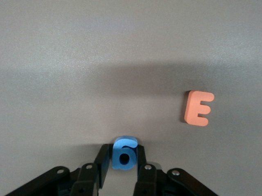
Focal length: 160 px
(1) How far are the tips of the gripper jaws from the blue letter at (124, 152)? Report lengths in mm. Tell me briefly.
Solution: The gap between the jaw tips and the blue letter at (124, 152) is about 19 millimetres.
